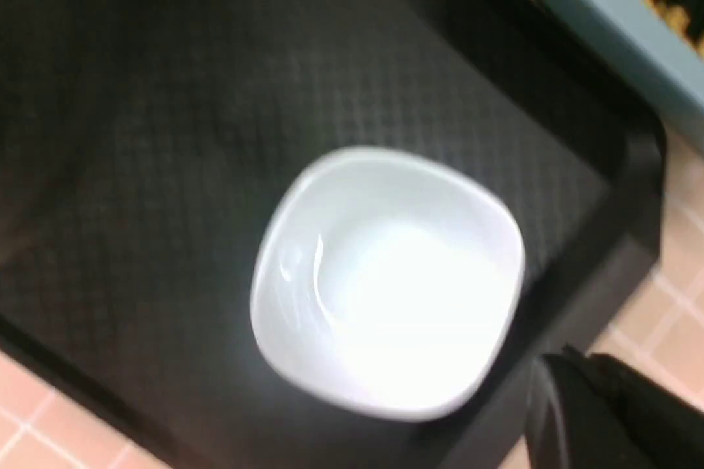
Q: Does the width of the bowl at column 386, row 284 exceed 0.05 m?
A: Yes.
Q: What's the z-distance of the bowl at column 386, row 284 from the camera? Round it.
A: 12 in.
